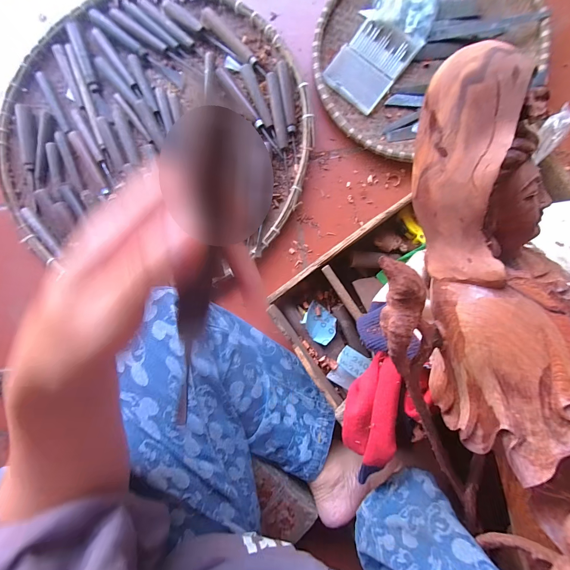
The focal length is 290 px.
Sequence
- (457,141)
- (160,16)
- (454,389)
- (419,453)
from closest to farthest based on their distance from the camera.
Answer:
(457,141), (454,389), (419,453), (160,16)

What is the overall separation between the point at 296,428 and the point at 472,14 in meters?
0.680

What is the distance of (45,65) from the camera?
0.482 m

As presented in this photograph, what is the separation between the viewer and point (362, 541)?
355 millimetres

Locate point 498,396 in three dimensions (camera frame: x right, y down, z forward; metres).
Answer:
(0.140, 0.073, 0.188)

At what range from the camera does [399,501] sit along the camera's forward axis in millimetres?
338

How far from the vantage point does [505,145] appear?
0.158 meters

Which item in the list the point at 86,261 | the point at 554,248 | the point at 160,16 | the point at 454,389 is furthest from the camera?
the point at 160,16

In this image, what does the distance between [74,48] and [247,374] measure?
0.597 meters

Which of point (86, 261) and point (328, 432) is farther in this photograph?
point (328, 432)

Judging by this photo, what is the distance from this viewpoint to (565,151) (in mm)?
436

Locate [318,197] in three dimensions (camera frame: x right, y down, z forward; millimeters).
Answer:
(56, -147, 475)

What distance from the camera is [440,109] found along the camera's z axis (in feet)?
0.572

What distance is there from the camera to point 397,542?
1.030ft

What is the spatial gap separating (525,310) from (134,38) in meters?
0.652

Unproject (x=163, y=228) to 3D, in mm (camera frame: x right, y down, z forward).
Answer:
(-51, -24, 119)

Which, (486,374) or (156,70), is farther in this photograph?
(156,70)

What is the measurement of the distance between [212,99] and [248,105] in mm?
72

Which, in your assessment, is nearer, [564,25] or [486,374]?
[486,374]

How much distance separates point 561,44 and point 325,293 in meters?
0.525

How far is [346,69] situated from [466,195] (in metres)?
0.401

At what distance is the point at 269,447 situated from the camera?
400mm

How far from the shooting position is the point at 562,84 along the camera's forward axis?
1.436 ft
